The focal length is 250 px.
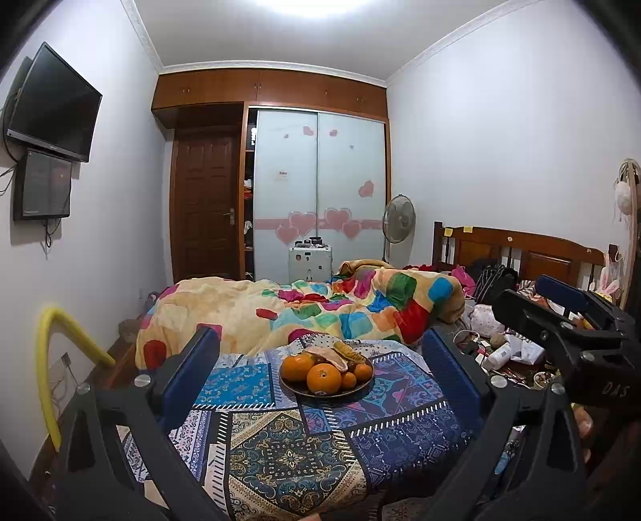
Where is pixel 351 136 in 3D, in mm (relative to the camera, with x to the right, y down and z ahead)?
(314, -1268, 2333)

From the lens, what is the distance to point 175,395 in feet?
0.222

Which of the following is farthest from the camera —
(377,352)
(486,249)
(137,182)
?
(137,182)

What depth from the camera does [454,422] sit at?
295mm

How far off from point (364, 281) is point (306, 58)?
2.276m

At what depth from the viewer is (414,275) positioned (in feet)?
3.128

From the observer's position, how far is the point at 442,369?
93 mm

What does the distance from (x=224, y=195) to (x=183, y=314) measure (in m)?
2.161

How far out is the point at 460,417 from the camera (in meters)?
0.070

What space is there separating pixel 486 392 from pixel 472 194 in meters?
1.795

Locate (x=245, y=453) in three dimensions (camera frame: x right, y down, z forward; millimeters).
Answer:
(-108, 279, 257)

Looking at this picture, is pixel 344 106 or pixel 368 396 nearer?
pixel 368 396

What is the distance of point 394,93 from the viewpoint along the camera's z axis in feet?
7.231

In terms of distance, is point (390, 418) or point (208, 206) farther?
point (208, 206)

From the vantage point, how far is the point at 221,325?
0.750 meters

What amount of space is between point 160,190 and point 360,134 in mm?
2334

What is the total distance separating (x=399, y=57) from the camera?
173.6 centimetres
